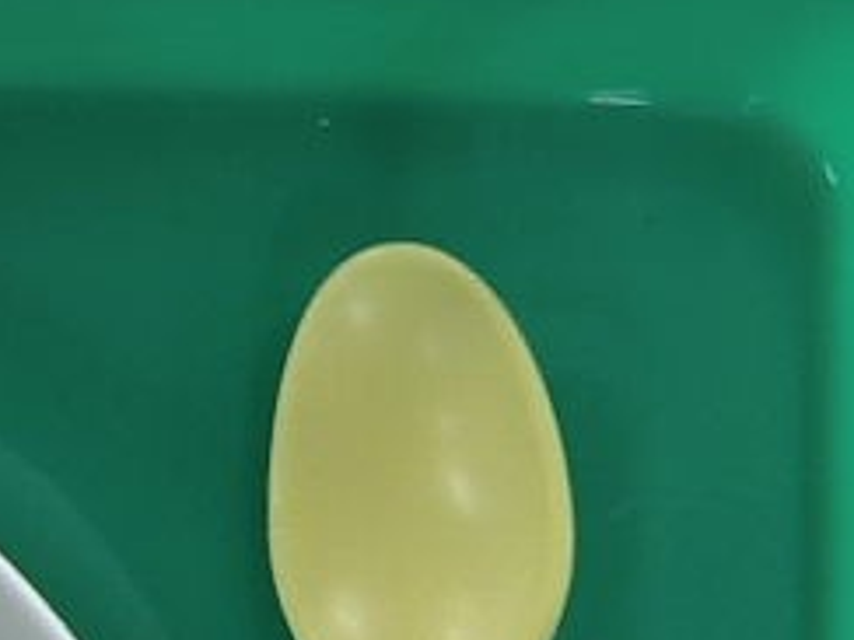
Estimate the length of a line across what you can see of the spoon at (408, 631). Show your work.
True span ≈ 2.9 cm
Edge pixels: (292, 631), (554, 631)
Span in the image = 554 − 292 = 262 px
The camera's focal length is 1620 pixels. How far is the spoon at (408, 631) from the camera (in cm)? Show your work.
Depth = focal length × true span ÷ span in the image = 1620 × 2.9 ÷ 262 = 17.9 cm
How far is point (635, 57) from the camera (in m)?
0.19
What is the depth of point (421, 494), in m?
0.18
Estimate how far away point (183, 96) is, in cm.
19.1
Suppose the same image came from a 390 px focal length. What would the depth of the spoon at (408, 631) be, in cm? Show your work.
Depth = focal length × true span ÷ span in the image = 390 × 2.9 ÷ 262 = 4.3 cm
